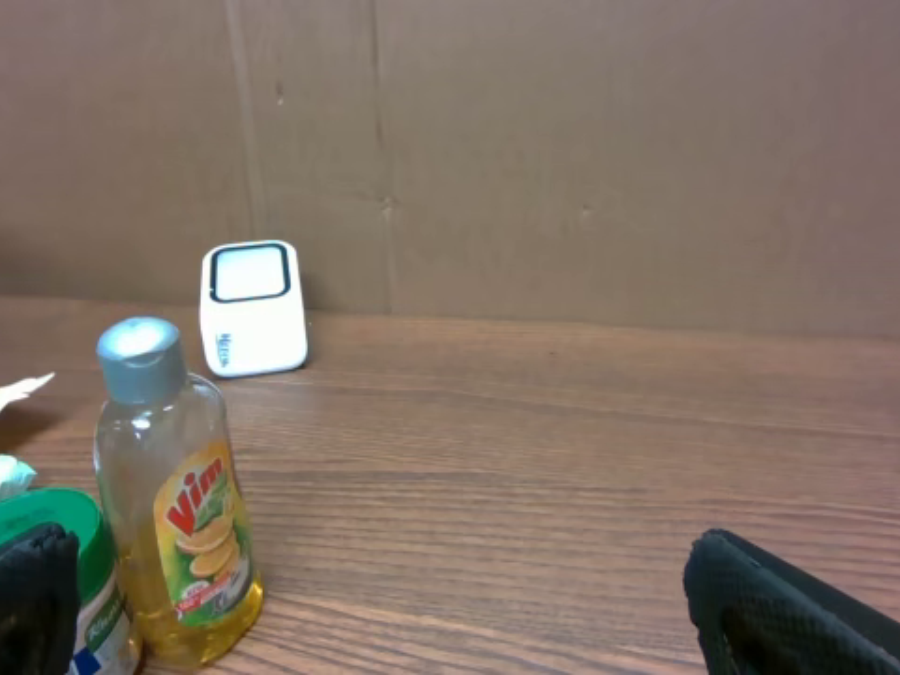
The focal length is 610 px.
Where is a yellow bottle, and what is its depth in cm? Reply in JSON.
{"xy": [164, 452], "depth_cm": 24.4}
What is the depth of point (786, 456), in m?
0.406
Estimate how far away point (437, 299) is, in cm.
63.7
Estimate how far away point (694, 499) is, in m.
0.373
